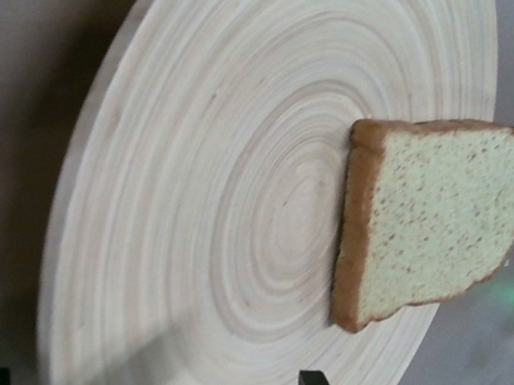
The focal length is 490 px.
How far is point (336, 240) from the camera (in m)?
0.266
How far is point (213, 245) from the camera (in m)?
0.194
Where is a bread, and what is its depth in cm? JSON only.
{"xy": [438, 191], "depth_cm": 26.3}
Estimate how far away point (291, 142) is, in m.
0.213
